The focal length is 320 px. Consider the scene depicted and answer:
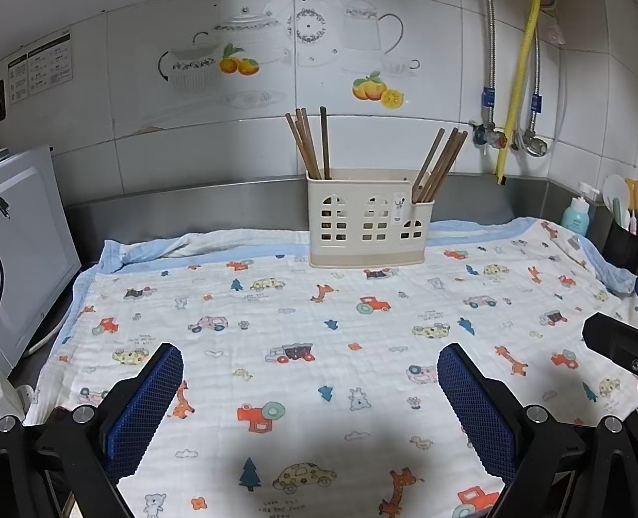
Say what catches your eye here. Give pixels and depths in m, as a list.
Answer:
- cream plastic utensil holder (369, 218): 0.459 m

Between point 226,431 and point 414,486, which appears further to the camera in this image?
point 226,431

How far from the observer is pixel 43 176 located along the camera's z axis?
347mm

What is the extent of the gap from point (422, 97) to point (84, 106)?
628 mm

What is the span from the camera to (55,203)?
0.387m

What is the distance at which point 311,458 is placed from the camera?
0.234 meters

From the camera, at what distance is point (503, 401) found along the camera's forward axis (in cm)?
6.8

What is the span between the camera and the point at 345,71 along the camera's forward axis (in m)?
0.481

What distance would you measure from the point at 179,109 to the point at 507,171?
2.313ft

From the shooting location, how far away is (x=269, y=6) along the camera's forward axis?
398mm

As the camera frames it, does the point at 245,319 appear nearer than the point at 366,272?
Yes

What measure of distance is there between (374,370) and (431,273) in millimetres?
224

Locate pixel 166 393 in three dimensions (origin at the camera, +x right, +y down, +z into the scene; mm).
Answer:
(-50, 44, 89)

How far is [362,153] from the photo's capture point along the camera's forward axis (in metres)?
0.563

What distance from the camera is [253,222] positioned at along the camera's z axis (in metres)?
0.557

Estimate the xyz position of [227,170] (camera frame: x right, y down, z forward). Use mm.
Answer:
(-161, -156, 531)

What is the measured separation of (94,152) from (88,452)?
1.940ft

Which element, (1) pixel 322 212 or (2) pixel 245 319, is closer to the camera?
(2) pixel 245 319
